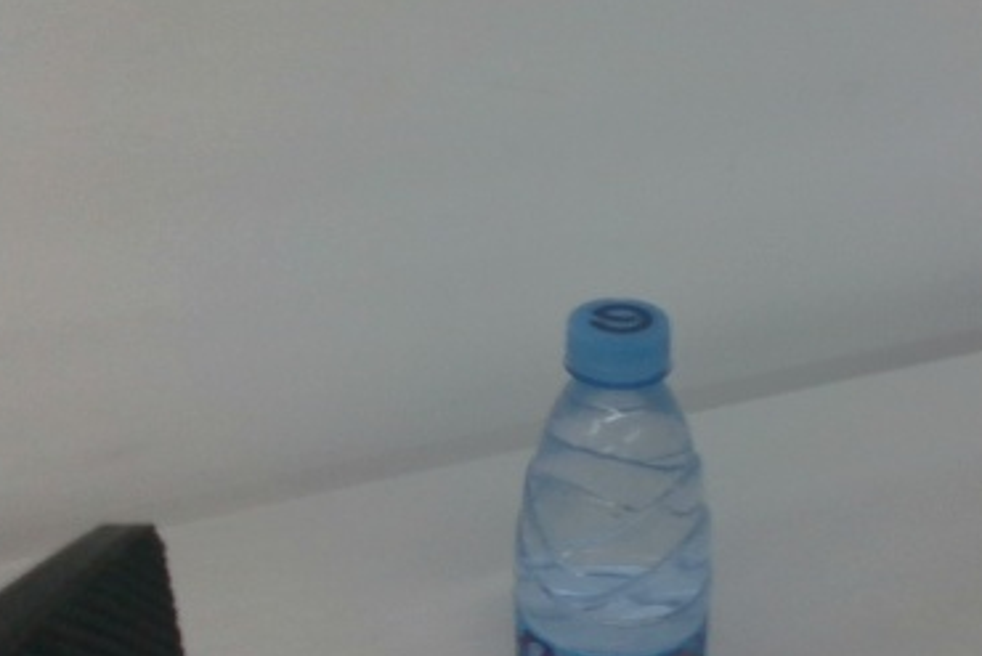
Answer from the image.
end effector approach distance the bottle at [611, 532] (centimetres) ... 21.4
